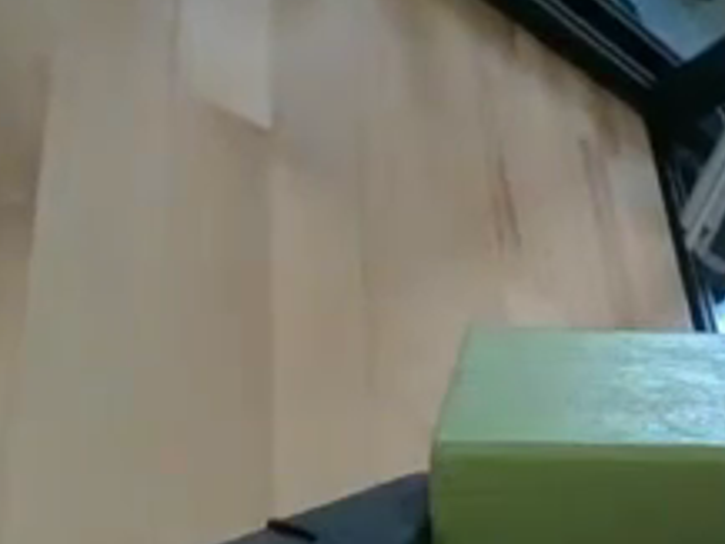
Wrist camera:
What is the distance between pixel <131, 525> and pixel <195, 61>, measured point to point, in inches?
It's about 8.2 inches.
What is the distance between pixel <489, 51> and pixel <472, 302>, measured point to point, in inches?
It's about 8.5 inches.
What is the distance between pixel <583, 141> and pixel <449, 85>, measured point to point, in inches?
It's about 5.8 inches.
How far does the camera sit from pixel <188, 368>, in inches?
Somewhere near 15.3 inches.
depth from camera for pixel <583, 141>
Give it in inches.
29.0 inches.
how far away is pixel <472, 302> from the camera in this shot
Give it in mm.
542 millimeters.
